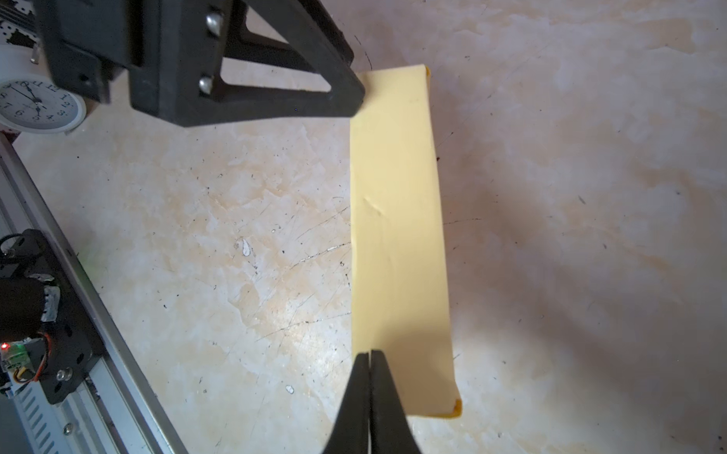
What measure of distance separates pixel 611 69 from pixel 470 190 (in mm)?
140

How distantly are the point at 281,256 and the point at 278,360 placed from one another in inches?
3.32

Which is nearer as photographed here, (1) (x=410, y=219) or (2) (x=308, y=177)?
(1) (x=410, y=219)

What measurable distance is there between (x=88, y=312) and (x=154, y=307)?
9.1 cm

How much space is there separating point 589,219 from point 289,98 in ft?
0.709

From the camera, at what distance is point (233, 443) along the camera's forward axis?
229mm

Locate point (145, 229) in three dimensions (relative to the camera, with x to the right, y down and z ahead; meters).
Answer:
(-0.243, 0.003, 0.295)

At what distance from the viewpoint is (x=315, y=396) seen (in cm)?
21.8

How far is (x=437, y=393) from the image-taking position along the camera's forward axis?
10.0cm

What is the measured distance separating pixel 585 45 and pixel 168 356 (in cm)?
45.7

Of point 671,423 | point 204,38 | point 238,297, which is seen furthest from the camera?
point 238,297

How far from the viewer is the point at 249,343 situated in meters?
0.241

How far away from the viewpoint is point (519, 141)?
21.0 cm

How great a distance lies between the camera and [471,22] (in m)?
0.237

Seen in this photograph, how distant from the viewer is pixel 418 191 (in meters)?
0.116

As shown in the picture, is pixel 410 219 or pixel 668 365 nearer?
pixel 410 219

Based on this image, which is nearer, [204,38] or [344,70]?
[204,38]

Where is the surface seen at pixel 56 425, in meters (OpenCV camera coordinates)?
(-0.315, 0.190, 0.276)

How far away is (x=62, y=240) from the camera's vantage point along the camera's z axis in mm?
327

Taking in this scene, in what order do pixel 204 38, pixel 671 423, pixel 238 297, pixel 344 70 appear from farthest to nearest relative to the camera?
pixel 238 297, pixel 671 423, pixel 344 70, pixel 204 38

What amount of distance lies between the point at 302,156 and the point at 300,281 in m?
0.114

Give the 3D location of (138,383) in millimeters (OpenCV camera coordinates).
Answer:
(-222, 145, 263)

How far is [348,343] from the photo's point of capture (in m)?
0.221
